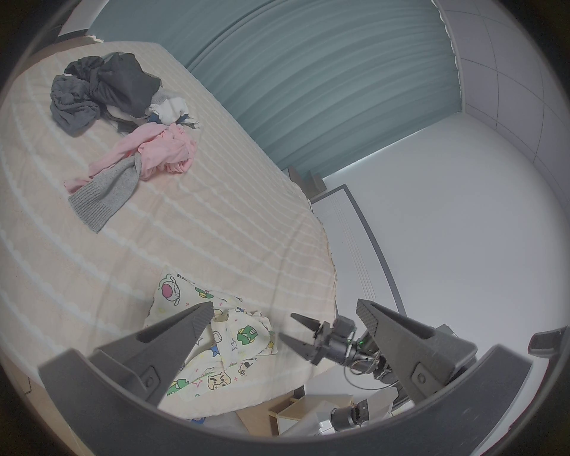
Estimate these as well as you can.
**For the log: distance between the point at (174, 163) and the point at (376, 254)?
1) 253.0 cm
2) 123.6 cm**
2

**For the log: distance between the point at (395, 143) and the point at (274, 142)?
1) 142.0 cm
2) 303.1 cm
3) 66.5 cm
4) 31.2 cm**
1

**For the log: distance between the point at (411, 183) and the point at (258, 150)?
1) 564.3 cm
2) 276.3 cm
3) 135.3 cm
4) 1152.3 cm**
3

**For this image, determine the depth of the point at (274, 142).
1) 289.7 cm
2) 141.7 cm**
2

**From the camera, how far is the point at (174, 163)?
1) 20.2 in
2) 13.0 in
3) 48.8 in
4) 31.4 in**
2

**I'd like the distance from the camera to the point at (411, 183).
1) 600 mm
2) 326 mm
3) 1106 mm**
3

